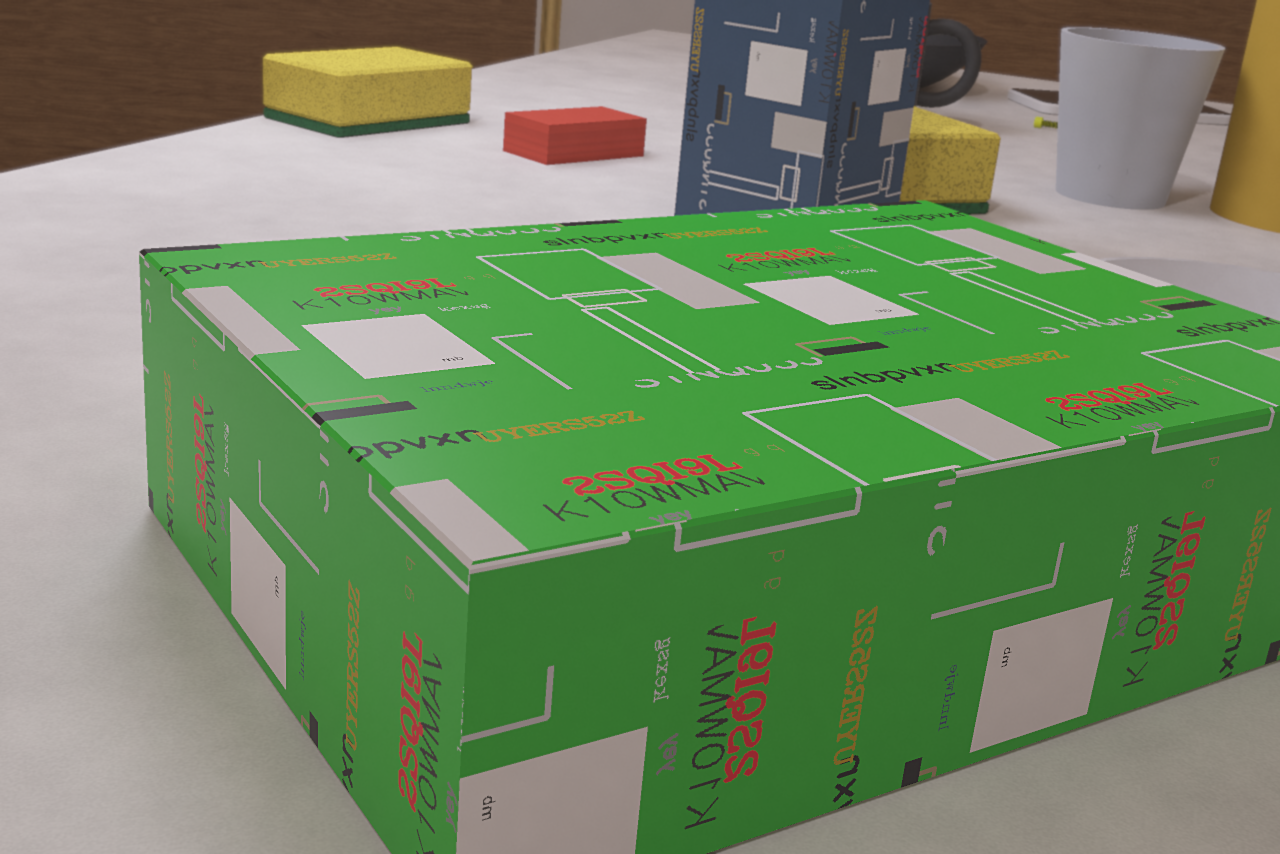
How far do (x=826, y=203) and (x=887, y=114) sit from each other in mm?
55

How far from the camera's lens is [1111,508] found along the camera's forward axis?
0.885 feet

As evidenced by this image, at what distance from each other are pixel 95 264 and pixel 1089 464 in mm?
386

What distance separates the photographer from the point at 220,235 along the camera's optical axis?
1.890ft

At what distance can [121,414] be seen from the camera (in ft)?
1.31

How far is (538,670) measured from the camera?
0.21 meters

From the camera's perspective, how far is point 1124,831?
260mm

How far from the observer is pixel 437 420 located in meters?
0.24

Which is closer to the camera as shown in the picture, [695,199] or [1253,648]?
[1253,648]

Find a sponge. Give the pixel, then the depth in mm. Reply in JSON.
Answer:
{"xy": [366, 91], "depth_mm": 777}

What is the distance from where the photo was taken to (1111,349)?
1.033 feet

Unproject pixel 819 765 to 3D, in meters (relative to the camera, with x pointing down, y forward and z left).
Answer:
(0.058, 0.251, -0.031)

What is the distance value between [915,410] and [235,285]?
14.1cm

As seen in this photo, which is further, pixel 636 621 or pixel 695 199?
pixel 695 199

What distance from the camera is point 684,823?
23.8 cm

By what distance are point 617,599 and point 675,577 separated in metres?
0.01

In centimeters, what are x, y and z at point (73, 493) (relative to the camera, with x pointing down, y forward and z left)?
(1.6, 35.1, 13.5)

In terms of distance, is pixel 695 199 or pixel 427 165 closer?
pixel 695 199
